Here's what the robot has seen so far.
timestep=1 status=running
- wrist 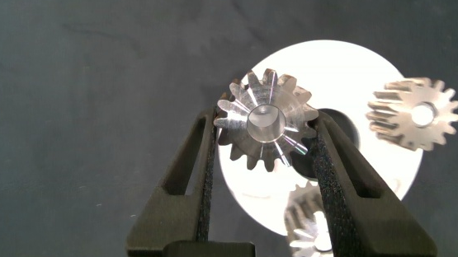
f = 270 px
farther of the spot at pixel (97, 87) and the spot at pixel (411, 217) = the spot at pixel (97, 87)
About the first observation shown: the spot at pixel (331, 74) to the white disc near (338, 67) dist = 0.7 centimeters
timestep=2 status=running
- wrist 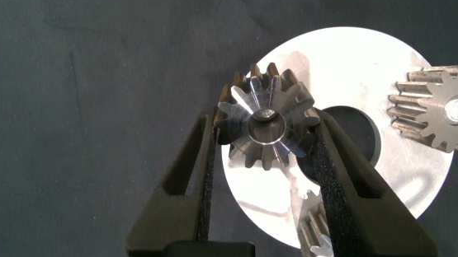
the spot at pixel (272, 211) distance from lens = 16.4 centimeters
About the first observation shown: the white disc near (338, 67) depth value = 16.9 centimeters
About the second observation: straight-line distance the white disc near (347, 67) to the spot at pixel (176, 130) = 10.6 centimeters
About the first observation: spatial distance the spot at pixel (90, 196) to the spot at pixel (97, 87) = 7.6 centimeters
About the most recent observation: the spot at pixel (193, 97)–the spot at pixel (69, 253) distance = 13.6 centimeters
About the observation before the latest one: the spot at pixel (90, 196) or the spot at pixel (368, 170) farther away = the spot at pixel (90, 196)
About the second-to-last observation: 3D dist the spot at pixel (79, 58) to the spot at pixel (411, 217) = 19.6 centimeters
